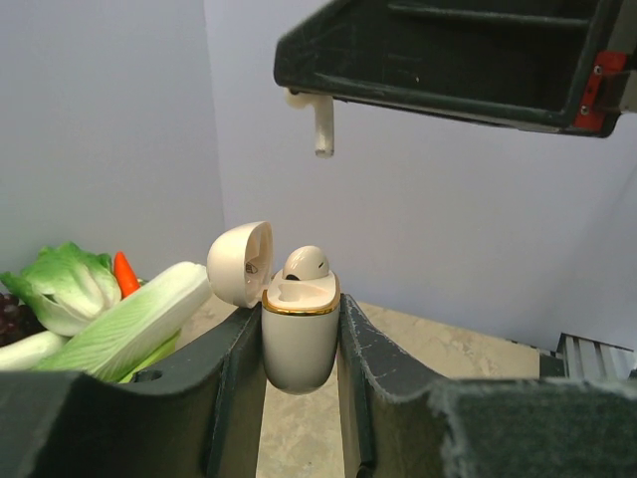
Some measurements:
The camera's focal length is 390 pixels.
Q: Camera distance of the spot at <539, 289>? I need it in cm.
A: Around 64.6 cm
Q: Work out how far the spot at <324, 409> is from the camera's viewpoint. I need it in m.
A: Around 0.503 m
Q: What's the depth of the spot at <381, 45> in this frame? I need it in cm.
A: Around 10.6 cm
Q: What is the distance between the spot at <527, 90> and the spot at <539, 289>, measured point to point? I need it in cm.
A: Around 63.2 cm
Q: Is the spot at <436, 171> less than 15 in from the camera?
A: No
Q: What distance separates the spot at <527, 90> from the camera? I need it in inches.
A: Around 4.2 in
